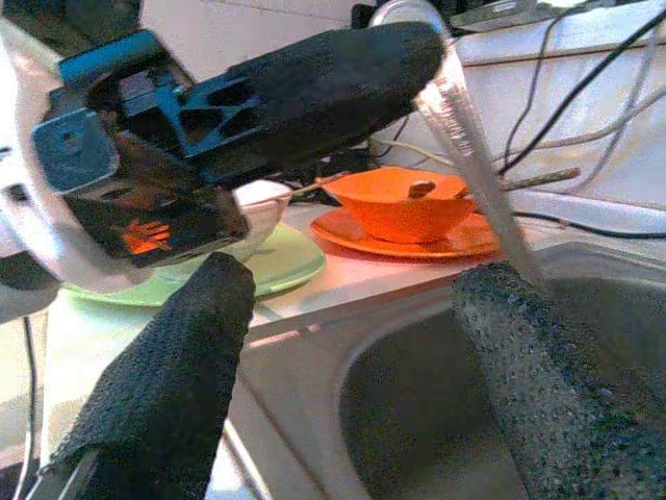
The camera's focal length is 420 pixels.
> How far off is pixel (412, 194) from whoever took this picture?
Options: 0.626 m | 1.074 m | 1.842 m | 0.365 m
0.365 m
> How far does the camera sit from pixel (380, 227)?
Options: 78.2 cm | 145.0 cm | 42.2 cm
42.2 cm
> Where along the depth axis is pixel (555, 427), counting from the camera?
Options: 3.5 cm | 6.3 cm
6.3 cm
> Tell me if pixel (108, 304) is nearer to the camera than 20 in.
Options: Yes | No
Yes
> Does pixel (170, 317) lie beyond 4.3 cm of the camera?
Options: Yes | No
Yes
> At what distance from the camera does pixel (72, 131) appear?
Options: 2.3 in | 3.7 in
3.7 in
